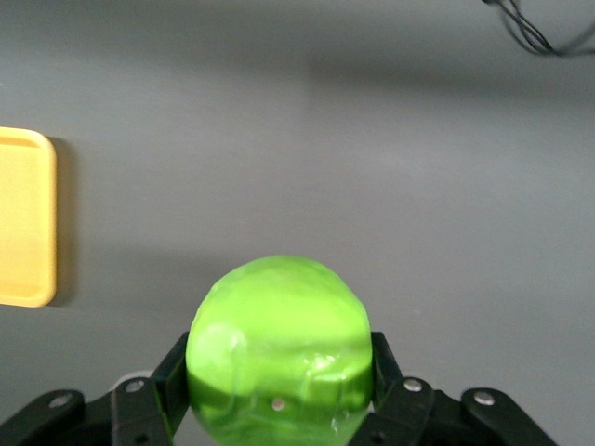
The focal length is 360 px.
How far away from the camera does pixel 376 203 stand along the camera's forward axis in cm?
52.0

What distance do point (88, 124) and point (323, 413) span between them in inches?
22.07

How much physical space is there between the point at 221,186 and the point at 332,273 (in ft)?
1.33

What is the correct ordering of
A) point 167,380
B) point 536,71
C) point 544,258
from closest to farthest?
point 167,380 < point 536,71 < point 544,258

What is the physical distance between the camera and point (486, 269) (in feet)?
1.71

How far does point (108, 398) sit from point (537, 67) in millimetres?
596

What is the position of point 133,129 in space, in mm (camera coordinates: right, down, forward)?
(-245, -140, 527)

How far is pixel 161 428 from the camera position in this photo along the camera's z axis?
0.09m

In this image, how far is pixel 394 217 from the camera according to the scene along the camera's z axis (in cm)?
52.0

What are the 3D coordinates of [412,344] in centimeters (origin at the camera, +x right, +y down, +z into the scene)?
(17.1, 18.2, 54.4)

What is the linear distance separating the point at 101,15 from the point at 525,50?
592 mm

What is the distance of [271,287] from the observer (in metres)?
0.13

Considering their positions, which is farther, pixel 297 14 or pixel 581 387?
pixel 581 387

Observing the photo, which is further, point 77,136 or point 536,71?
point 77,136

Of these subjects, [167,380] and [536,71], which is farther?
[536,71]

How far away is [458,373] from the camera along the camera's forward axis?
0.55 metres

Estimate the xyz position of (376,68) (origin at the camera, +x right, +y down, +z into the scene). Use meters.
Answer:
(0.107, -0.216, 0.495)

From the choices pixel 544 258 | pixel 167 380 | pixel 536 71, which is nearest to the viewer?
pixel 167 380

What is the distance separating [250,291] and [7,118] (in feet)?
2.00

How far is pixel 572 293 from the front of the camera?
0.52 metres

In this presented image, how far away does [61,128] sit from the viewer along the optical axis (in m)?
0.53

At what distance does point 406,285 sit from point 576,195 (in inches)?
10.55

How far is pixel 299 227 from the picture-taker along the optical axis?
53.1 cm
